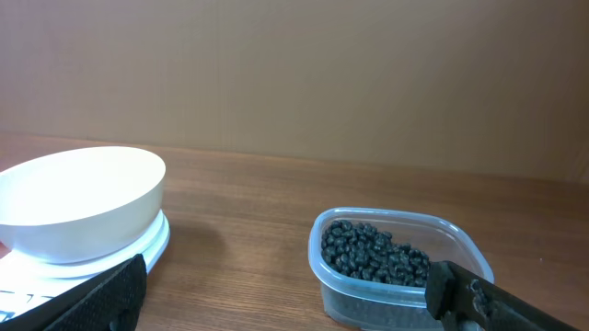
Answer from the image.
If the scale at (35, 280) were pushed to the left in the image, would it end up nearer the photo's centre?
no
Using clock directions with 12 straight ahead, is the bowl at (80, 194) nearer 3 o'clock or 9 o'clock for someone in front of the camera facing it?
3 o'clock
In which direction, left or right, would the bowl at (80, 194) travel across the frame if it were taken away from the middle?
left
